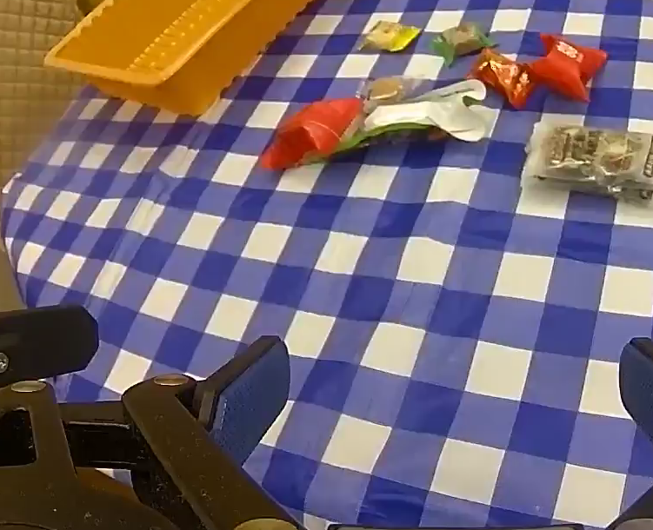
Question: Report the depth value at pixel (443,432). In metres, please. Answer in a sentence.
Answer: Pixel (443,432) is at a depth of 0.300 metres.

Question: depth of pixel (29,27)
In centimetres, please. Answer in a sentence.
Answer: The range from the camera to pixel (29,27) is 104.3 centimetres.

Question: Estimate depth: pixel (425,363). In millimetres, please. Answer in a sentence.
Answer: The z-distance from the camera to pixel (425,363) is 325 millimetres.

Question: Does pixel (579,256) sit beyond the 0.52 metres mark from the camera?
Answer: no

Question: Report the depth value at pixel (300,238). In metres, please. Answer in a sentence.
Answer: The z-distance from the camera to pixel (300,238) is 0.406 metres.

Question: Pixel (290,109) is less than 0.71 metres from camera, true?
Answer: yes

